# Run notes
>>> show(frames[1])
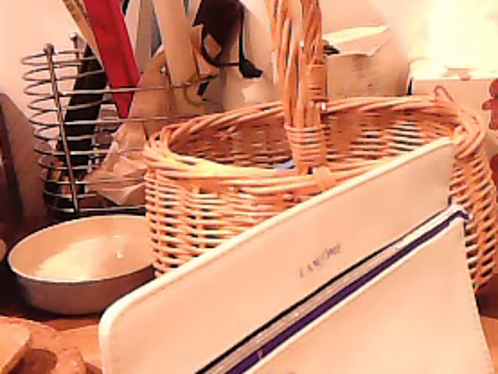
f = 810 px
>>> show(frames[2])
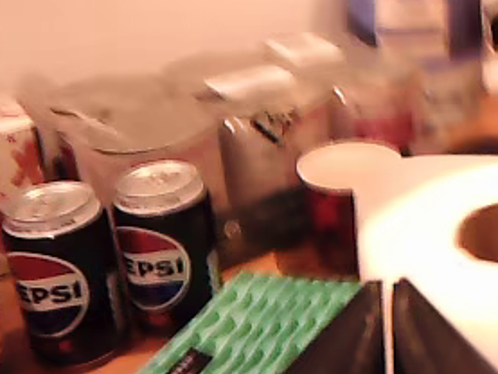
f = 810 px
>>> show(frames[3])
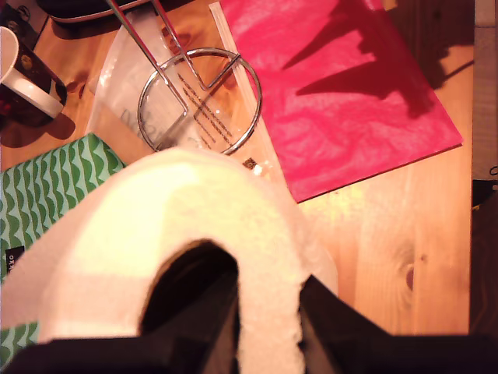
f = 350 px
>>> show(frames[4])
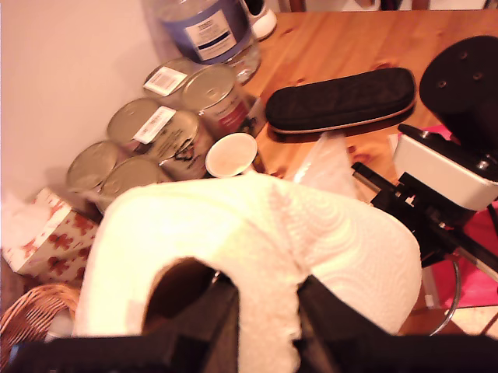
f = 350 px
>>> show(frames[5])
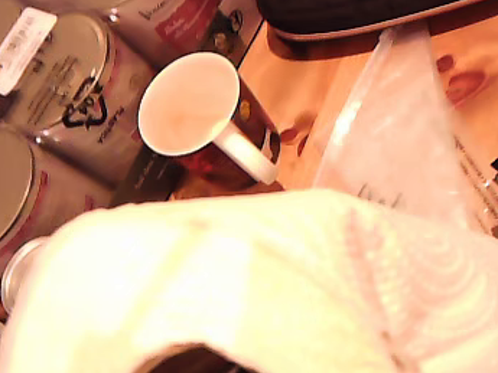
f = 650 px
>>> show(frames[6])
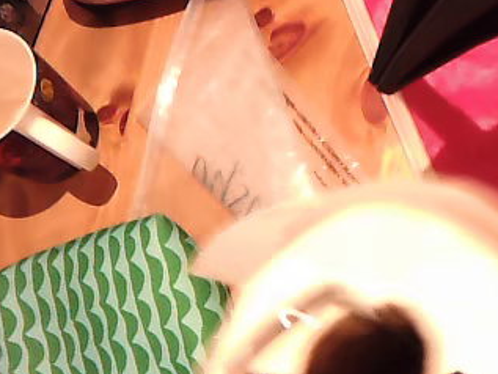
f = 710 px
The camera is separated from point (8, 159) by 47 cm.
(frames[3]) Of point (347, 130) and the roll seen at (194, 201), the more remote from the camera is point (347, 130).
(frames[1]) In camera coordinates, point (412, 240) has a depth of 35 cm.
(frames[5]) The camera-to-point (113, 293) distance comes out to 11 cm.
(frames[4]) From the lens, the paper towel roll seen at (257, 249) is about 10 cm away.
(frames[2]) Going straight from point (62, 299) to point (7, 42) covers 29 cm.
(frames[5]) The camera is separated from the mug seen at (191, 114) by 47 cm.
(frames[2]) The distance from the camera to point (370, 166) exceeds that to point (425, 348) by 51 cm.
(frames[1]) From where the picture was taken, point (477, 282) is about 48 cm away.
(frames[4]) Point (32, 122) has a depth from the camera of 55 cm.
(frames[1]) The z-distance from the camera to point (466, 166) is 44 cm.
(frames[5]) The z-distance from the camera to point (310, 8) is 50 cm.
